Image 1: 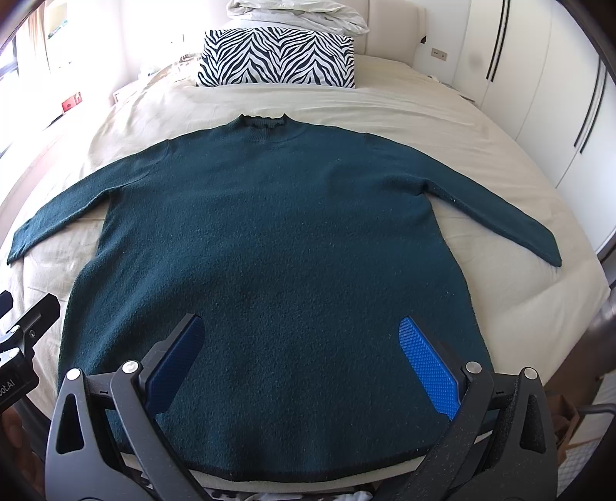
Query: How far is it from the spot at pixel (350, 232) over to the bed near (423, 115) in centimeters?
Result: 52.9 centimetres.
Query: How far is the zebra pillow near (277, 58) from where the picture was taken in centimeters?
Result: 64.4 centimetres.
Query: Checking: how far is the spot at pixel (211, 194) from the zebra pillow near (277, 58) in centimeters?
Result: 67.2 centimetres.
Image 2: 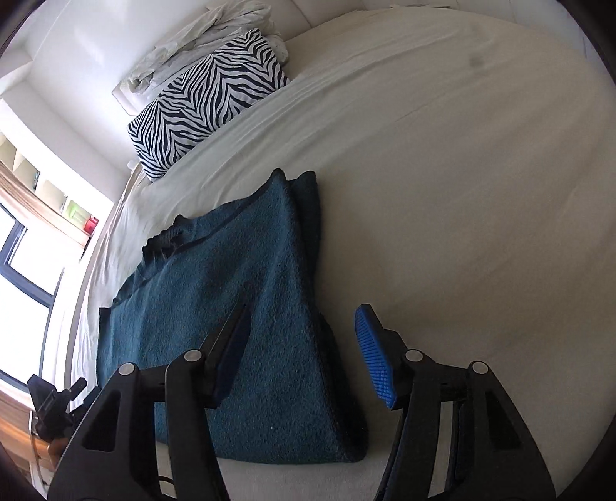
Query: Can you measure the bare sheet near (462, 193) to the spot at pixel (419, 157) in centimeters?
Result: 5.7 centimetres.
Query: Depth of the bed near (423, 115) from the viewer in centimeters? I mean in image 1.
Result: 54.8 centimetres.
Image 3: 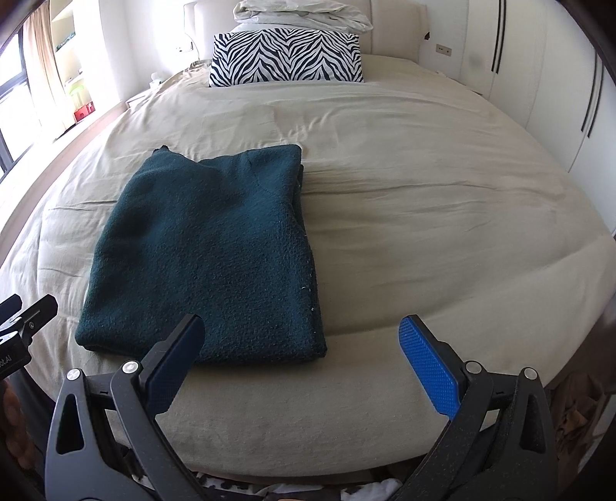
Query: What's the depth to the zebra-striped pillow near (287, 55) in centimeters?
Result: 66.6 centimetres.
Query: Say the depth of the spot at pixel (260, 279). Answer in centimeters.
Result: 17.2 centimetres.
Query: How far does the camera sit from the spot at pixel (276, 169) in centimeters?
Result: 24.5 centimetres.
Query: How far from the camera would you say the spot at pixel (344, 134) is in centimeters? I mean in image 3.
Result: 39.2 centimetres.
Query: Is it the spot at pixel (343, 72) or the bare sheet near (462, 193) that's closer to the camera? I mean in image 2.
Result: The bare sheet near (462, 193).
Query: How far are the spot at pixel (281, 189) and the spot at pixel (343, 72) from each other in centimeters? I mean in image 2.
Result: 31.6 centimetres.
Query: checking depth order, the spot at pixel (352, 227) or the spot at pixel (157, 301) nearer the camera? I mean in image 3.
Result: The spot at pixel (157, 301).
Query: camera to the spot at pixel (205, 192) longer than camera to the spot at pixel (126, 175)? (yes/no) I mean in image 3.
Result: No.
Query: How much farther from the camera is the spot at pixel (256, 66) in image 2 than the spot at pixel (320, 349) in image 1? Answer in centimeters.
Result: 28.1 centimetres.
